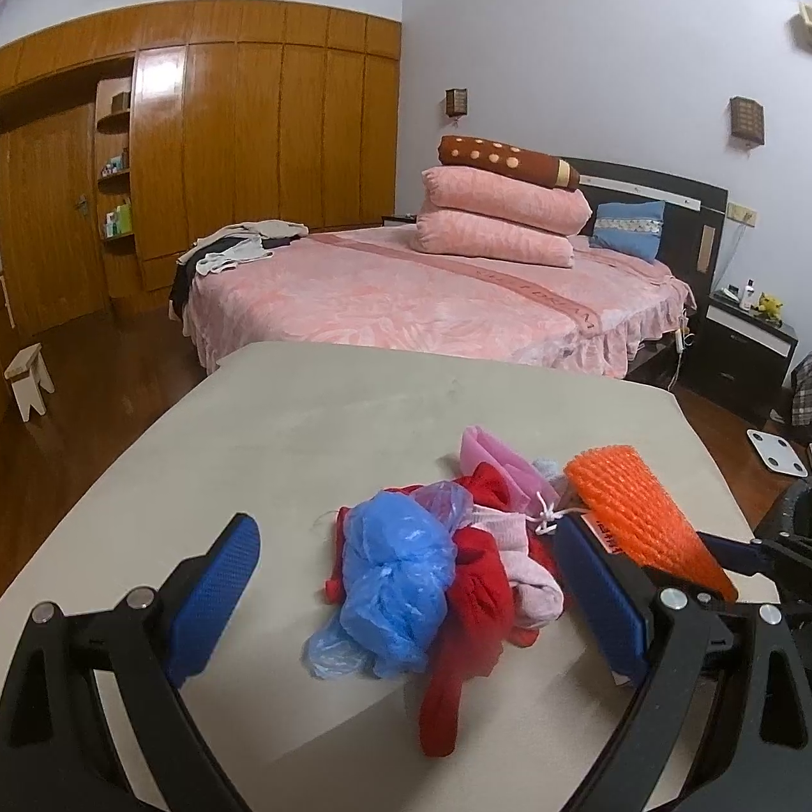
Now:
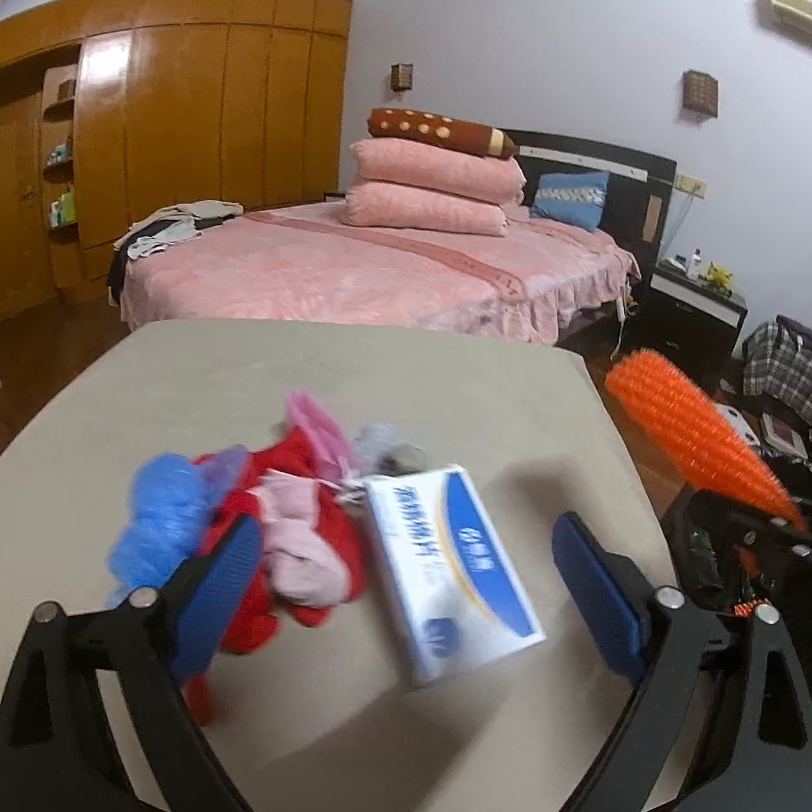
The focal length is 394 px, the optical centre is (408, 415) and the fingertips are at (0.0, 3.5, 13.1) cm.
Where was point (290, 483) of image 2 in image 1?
[503, 518]
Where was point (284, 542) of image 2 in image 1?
[517, 573]
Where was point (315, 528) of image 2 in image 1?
[532, 558]
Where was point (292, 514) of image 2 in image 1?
[513, 546]
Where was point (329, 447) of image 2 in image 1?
[520, 482]
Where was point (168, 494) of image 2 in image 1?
[419, 536]
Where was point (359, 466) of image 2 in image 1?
[551, 500]
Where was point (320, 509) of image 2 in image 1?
[528, 541]
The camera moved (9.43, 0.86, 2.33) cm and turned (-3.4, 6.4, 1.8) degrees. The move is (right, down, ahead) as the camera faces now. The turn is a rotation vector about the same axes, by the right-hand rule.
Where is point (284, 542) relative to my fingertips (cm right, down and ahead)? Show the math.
In image 1: (517, 573)
Lens distortion: too large to triangulate
Depth: about 16.8 cm
Right of the camera: about -5.7 cm
Down from the camera: about 5.9 cm
From the fingertips = (right, down, depth) - fingertips = (-5.7, 5.9, 16.8) - (0.0, 3.5, 13.1) = (-5.7, 2.4, 3.7) cm
If I closed now, would that point be between the fingertips? no
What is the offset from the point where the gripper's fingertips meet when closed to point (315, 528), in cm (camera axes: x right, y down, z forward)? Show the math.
In image 1: (532, 558)
Lens distortion: too large to triangulate
Depth: about 19.2 cm
Right of the camera: about -4.8 cm
Down from the camera: about 5.8 cm
From the fingertips = (right, down, depth) - fingertips = (-4.8, 5.8, 19.2) - (0.0, 3.5, 13.1) = (-4.8, 2.3, 6.1) cm
If I closed now, would that point be between the fingertips? no
